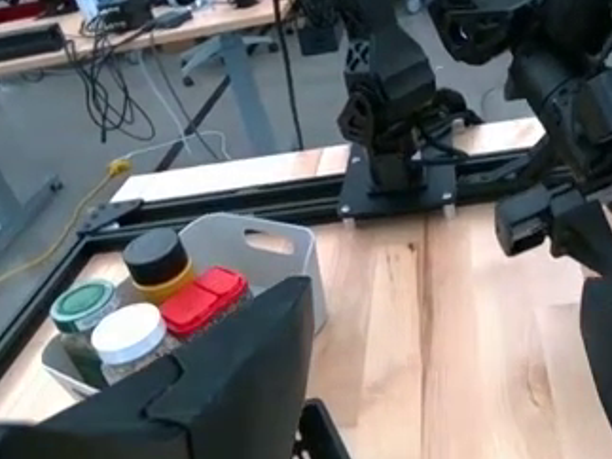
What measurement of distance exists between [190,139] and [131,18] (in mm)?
1162

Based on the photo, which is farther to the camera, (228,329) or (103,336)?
(103,336)

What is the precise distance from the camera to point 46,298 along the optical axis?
0.683 metres

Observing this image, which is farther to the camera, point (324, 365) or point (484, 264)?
point (484, 264)

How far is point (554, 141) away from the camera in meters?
0.388

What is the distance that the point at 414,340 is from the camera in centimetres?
49.7

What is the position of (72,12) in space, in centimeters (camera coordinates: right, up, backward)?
(-87.8, 83.3, -245.0)

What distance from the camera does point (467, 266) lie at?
1.821ft

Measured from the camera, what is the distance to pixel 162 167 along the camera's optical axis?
119.63 inches

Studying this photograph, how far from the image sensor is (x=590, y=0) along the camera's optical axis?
0.347m

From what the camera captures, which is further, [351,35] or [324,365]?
[351,35]

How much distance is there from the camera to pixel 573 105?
0.362 metres

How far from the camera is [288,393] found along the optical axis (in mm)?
93

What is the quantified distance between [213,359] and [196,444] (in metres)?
0.014

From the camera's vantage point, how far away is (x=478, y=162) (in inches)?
25.94

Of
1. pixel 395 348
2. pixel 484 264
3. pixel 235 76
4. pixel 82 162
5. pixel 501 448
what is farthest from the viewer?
pixel 82 162

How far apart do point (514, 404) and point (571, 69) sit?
0.235 m

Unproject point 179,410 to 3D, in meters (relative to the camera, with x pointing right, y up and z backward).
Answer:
(-0.013, -0.018, -0.066)

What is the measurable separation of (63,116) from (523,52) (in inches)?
154.09

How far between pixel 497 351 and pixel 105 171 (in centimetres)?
300.6

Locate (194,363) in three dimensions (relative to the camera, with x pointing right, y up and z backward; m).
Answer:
(-0.013, -0.016, -0.077)

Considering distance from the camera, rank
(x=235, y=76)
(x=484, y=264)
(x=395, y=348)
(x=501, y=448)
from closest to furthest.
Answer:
1. (x=501, y=448)
2. (x=395, y=348)
3. (x=484, y=264)
4. (x=235, y=76)

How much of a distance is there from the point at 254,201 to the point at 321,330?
249mm
